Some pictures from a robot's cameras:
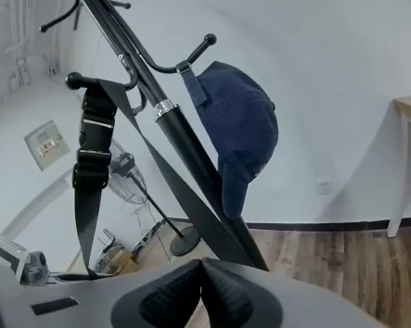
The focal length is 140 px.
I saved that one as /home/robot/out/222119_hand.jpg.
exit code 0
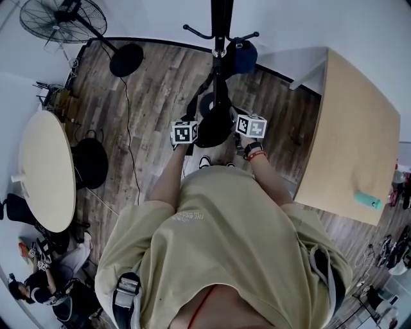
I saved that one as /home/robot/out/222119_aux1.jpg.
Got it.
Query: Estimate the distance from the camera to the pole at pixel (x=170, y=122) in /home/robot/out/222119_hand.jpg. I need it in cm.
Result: ~22.7 centimeters.
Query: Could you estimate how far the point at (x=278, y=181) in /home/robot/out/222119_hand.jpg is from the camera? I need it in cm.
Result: ~79.8 centimeters.
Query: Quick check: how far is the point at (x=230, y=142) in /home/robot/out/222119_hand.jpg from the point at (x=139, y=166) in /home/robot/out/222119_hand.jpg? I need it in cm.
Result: ~169.6 centimeters.
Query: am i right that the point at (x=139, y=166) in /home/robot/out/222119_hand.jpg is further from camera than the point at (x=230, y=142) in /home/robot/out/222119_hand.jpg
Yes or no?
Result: Yes.
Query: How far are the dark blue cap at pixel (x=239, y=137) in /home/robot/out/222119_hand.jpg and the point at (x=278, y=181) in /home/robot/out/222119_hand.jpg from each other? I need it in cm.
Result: ~73.4 centimeters.
